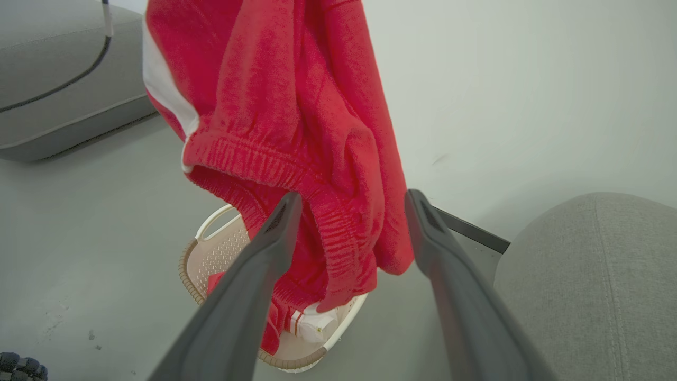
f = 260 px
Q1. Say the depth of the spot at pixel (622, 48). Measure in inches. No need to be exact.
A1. It's 13in away.

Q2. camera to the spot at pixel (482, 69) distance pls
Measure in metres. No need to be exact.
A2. About 0.41m.

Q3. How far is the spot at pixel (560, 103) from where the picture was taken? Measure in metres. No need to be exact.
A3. Maybe 0.38m.

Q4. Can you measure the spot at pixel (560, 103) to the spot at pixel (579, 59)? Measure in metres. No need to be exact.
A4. It comes to 0.06m.

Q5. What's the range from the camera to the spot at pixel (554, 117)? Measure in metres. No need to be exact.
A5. The spot at pixel (554, 117) sits about 0.39m away.

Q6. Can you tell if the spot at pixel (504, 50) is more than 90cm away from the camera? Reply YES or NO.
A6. NO.

